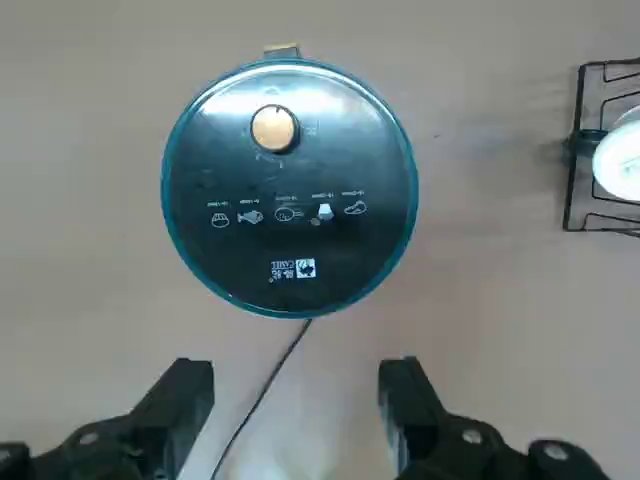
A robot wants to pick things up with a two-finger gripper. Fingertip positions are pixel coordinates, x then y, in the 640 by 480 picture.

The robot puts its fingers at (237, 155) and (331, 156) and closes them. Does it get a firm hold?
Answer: No

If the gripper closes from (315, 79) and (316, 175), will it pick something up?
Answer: No

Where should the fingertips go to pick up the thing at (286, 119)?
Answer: [[244, 131], [313, 131]]

